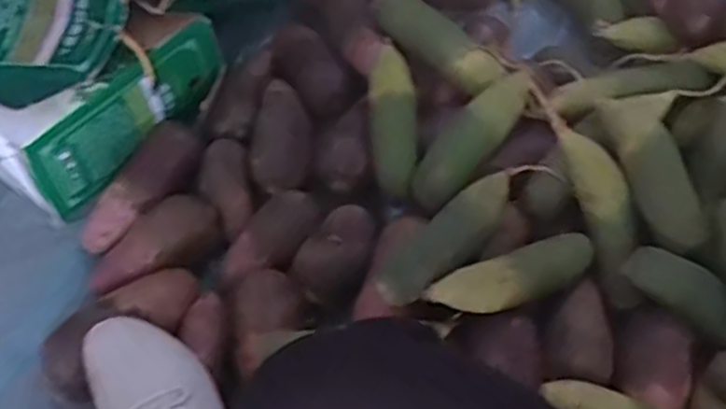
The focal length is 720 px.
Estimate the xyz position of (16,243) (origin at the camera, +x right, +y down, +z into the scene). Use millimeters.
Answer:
(-395, 44, 820)

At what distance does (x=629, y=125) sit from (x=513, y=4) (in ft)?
1.193

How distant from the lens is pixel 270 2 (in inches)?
41.29

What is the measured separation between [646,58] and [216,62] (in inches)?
20.14

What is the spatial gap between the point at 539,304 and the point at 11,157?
56.3cm

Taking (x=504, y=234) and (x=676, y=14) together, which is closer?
(x=504, y=234)

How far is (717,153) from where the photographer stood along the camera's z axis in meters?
0.822

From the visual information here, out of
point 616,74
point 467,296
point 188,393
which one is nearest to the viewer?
point 188,393

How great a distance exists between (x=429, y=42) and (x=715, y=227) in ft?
1.240

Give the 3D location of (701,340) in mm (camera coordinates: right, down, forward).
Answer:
(329, 132, 700)

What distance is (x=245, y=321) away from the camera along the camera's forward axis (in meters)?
0.707

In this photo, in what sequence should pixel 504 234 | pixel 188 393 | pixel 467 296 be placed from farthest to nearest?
pixel 504 234 > pixel 467 296 > pixel 188 393

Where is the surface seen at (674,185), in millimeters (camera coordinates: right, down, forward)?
(312, -19, 720)

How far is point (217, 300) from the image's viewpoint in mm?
728

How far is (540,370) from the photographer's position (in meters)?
0.711

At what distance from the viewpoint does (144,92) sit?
81.2 centimetres

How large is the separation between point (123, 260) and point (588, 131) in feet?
1.741

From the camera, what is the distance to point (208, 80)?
2.863ft

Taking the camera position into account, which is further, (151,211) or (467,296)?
(151,211)

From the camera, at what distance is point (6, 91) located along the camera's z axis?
0.697 metres

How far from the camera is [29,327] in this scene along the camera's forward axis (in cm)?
79.1

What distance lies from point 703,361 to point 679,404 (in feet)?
0.160

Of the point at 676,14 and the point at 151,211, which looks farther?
the point at 676,14
